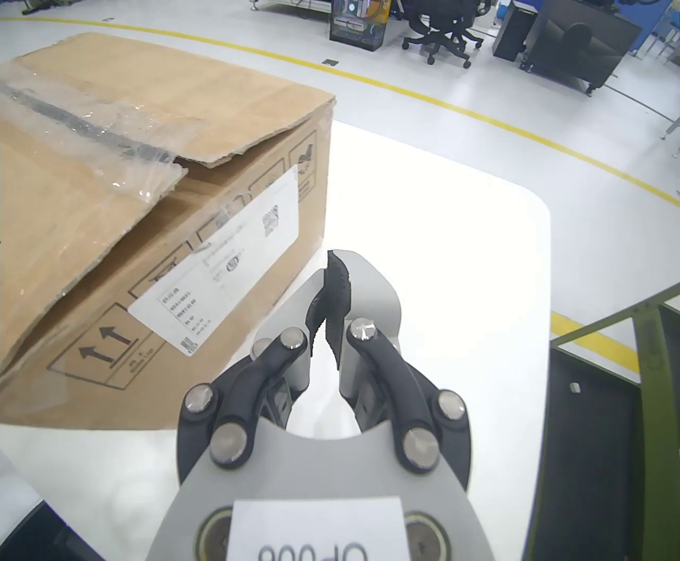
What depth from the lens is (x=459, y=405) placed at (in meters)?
0.068

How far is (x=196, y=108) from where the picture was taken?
15.1cm

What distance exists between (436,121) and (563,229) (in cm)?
102.0

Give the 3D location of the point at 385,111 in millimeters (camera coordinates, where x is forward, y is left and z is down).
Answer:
(1672, -383, -1091)

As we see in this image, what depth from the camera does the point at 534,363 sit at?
0.821 feet

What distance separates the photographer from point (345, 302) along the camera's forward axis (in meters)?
0.105

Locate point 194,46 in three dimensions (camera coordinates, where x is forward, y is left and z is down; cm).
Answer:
(206.1, 114.9, -196.1)

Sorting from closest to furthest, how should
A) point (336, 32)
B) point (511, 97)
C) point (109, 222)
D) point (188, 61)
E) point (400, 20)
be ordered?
point (109, 222), point (188, 61), point (511, 97), point (336, 32), point (400, 20)

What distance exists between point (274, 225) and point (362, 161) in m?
0.273

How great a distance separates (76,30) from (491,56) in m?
4.353

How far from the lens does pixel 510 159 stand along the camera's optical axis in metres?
1.495

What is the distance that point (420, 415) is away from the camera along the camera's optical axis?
6.3cm

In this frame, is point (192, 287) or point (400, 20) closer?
point (192, 287)

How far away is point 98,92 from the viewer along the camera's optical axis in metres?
0.162

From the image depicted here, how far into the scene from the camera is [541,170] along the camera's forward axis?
1.467 metres

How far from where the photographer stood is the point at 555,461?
0.608m

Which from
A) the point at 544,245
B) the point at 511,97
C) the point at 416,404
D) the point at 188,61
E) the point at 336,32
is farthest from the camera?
the point at 336,32

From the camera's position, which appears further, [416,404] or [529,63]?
[529,63]

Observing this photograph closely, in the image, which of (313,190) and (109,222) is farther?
(313,190)

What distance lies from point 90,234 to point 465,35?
3466mm

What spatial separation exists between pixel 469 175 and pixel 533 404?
0.330m

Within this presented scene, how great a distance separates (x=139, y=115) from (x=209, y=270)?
0.101m

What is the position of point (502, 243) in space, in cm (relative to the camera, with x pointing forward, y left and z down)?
(33.0, -23.2, -4.0)
